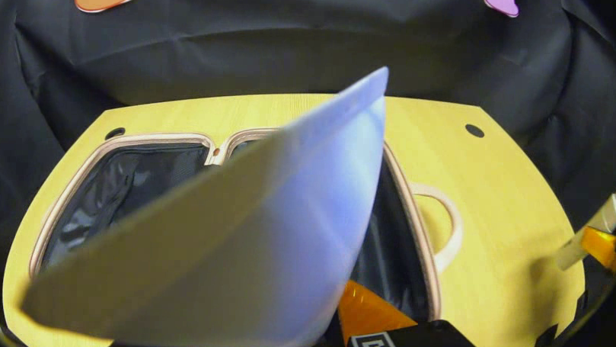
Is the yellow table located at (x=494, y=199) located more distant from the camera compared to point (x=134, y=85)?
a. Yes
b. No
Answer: b. No
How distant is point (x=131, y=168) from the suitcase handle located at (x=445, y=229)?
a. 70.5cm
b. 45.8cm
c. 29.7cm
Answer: b. 45.8cm
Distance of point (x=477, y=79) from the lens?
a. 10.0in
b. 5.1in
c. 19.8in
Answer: c. 19.8in
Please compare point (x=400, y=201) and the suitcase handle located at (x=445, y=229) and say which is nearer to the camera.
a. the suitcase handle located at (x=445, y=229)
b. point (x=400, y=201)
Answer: b. point (x=400, y=201)
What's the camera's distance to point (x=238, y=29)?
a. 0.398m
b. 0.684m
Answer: a. 0.398m
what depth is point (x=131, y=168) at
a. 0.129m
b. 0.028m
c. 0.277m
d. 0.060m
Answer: c. 0.277m
